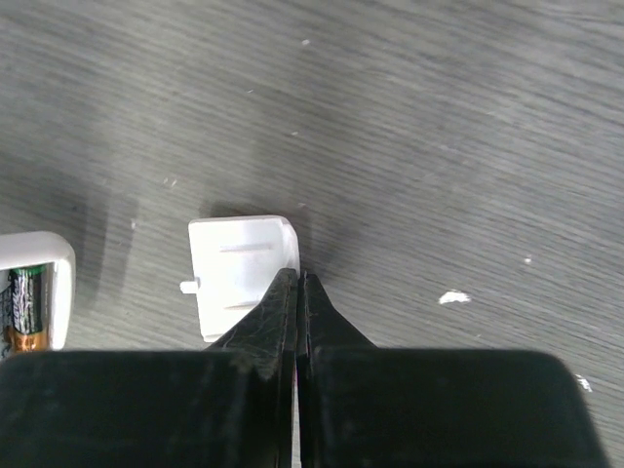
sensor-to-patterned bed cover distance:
not in frame
